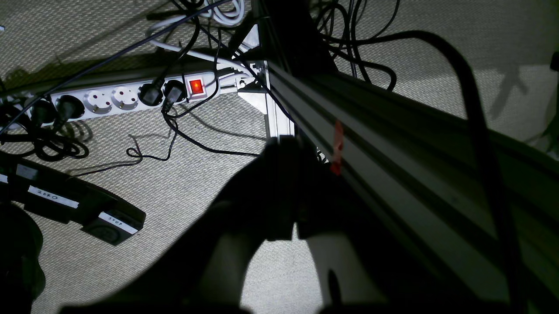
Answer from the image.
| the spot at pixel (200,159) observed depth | 0.523 m. |
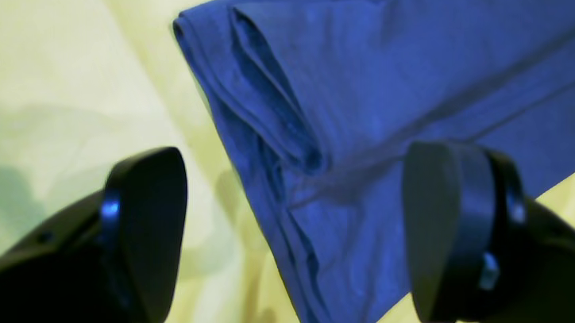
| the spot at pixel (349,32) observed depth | 0.196 m. |
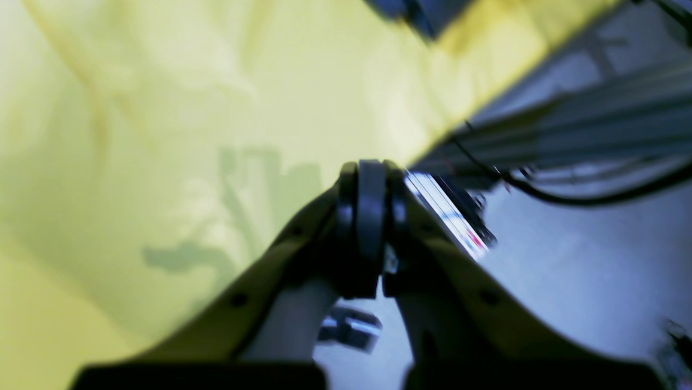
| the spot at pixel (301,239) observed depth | 0.087 m. |
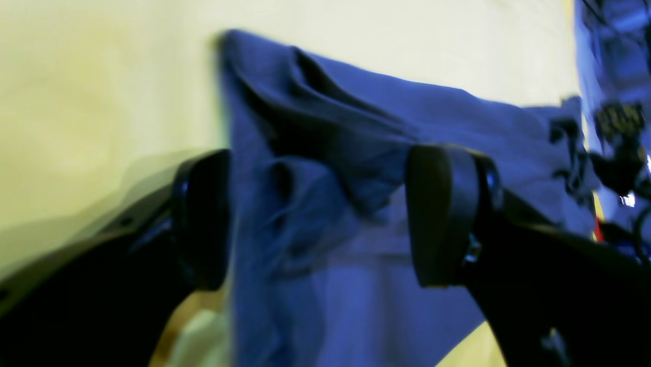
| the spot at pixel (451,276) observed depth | 0.089 m. |
